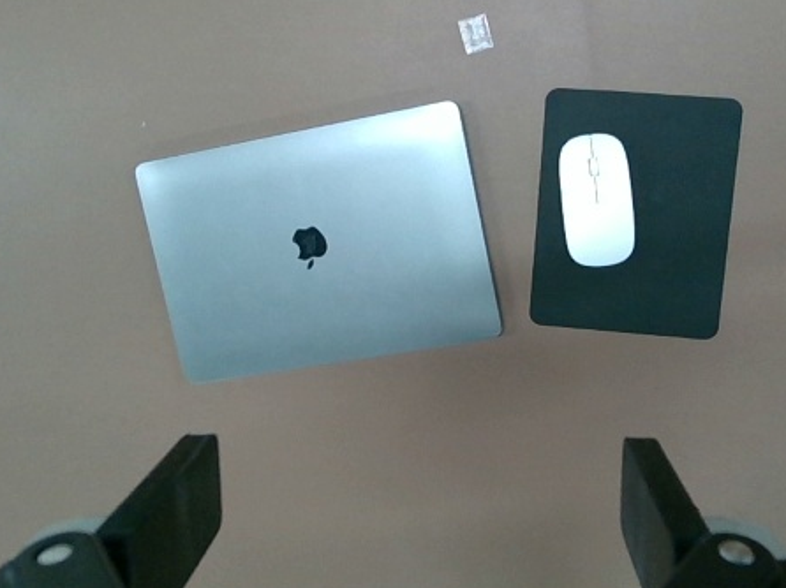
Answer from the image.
Aligning the fingers with the mouse at pixel (596, 199), as seen in the wrist camera, takes a vertical move of 23 millimetres up.
The side offset from the fingertips to the mouse at pixel (596, 199) works out to 119 millimetres right.
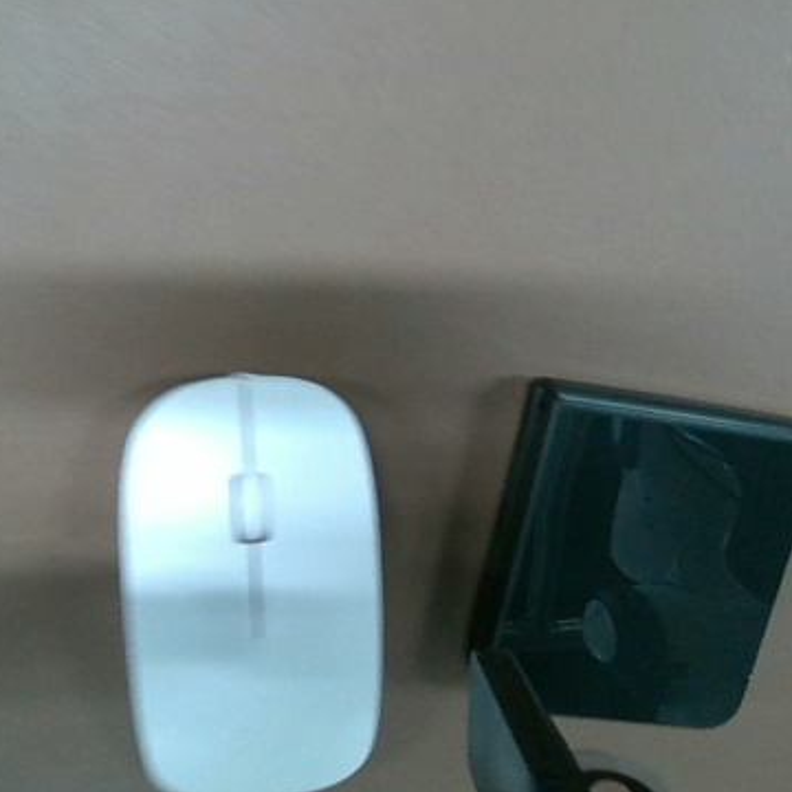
Aligning the fingers with the white mouse at pixel (254, 581), as seen in the wrist camera, takes a vertical move of 6 millimetres up.
The side offset from the fingertips to the white mouse at pixel (254, 581) works out to 6 millimetres right.
